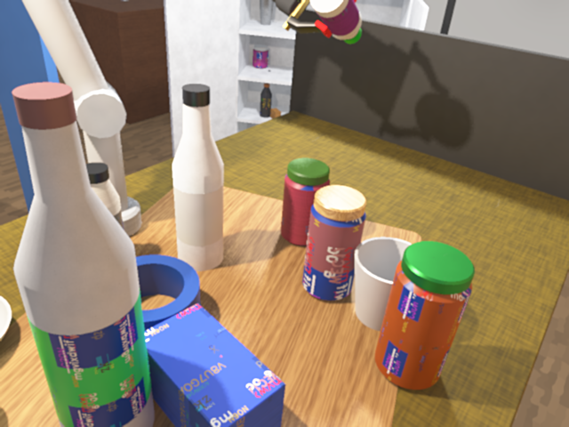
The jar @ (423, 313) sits 16 inches from the camera.
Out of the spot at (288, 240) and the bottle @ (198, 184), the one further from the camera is the spot at (288, 240).
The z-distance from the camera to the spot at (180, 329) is 17 inches.
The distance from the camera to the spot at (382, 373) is 19 inches.
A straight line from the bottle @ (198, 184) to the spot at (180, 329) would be 7 inches long.
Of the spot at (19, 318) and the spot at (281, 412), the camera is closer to the spot at (281, 412).
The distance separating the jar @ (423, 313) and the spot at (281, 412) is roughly 6 inches.
